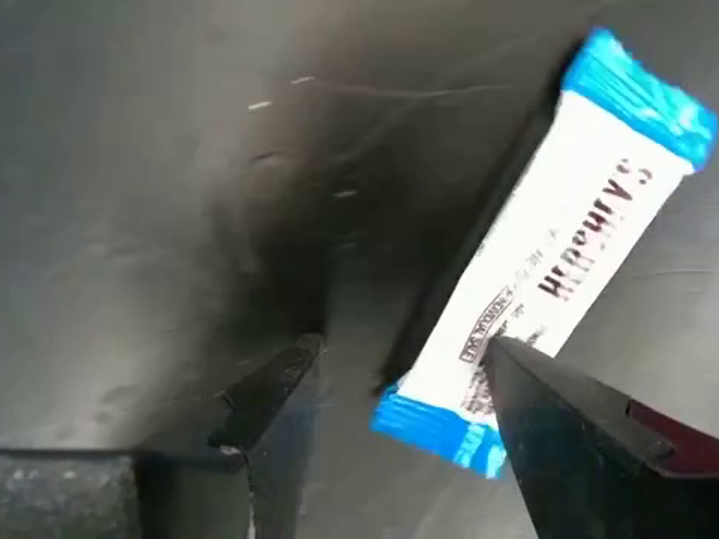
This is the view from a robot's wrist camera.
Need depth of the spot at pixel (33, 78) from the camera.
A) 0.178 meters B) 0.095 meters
B) 0.095 meters
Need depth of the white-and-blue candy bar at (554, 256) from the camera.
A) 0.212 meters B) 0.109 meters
B) 0.109 meters
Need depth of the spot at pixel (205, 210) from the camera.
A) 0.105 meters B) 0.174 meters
A) 0.105 meters
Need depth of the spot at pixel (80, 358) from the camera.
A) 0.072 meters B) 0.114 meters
B) 0.114 meters
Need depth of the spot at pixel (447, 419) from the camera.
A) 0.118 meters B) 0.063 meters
A) 0.118 meters
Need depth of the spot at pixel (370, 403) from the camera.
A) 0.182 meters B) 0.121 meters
B) 0.121 meters
